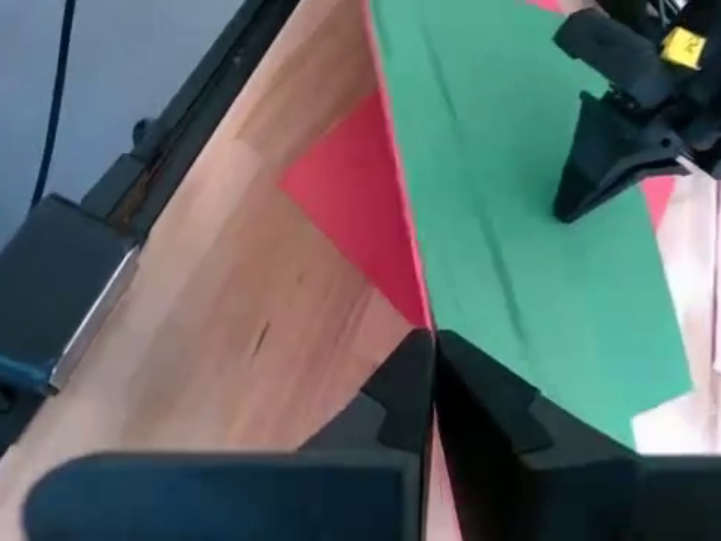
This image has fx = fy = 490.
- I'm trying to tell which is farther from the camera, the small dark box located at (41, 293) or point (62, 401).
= point (62, 401)
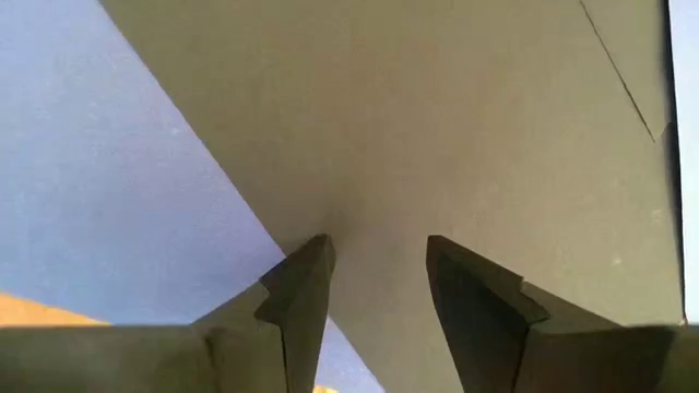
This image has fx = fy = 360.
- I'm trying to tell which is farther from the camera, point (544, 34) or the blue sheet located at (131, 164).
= point (544, 34)
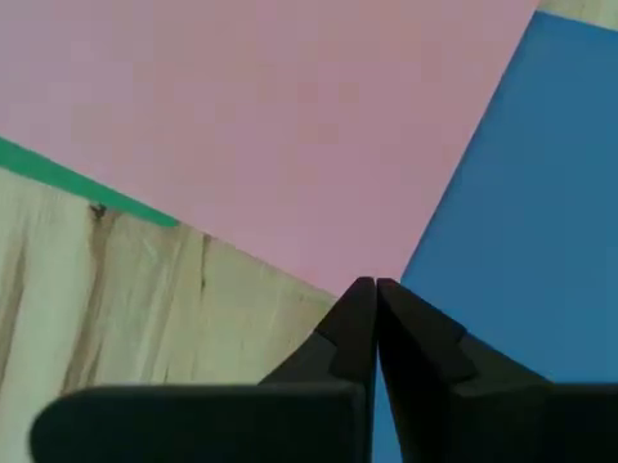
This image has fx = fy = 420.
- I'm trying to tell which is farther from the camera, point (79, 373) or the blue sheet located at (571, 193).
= point (79, 373)
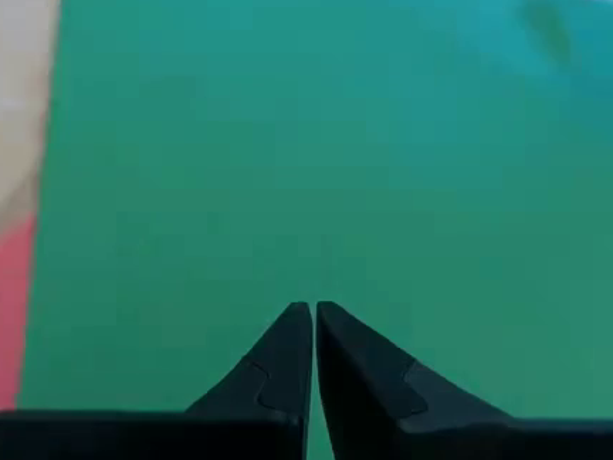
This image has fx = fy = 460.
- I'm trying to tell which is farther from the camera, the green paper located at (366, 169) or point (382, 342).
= green paper located at (366, 169)
